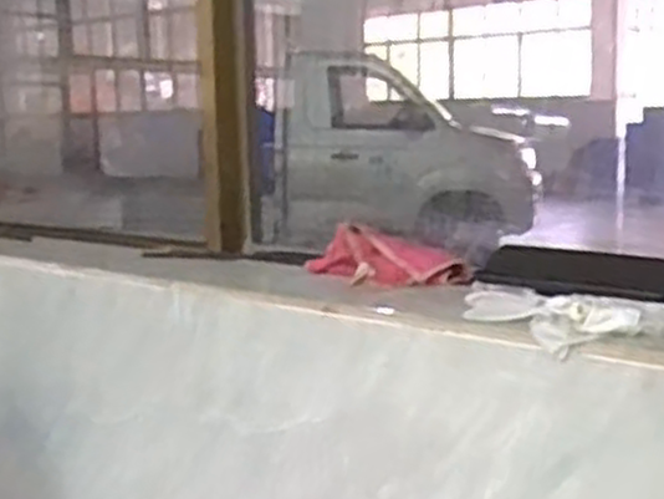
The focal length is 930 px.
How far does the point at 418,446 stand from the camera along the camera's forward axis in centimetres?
83.0

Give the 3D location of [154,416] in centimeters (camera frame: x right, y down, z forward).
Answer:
(-20.4, 19.3, 109.1)

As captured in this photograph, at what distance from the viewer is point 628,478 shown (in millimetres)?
682

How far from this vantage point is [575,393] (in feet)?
2.29

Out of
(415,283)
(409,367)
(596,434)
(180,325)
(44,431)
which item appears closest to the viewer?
(596,434)

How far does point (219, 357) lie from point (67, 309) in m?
0.30

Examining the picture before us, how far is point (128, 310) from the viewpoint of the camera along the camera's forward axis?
1068mm

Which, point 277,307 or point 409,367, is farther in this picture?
point 277,307

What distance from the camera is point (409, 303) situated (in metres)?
0.85

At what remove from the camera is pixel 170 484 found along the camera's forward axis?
110.7cm

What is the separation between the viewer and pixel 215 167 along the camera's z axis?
3.737 ft

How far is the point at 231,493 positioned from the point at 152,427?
130mm

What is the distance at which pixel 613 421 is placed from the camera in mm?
682

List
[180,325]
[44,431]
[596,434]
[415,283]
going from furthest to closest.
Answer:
[44,431] → [180,325] → [415,283] → [596,434]

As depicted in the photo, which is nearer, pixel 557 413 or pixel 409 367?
pixel 557 413

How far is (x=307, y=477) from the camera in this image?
3.105ft

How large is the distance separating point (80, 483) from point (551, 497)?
70.2 centimetres

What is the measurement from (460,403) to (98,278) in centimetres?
49.3

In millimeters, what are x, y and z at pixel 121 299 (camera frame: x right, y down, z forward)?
(-239, 57, 1074)

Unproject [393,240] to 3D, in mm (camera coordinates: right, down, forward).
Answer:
(62, -8, 934)

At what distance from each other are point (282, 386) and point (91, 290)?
0.998 ft

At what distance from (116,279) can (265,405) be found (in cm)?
24.5
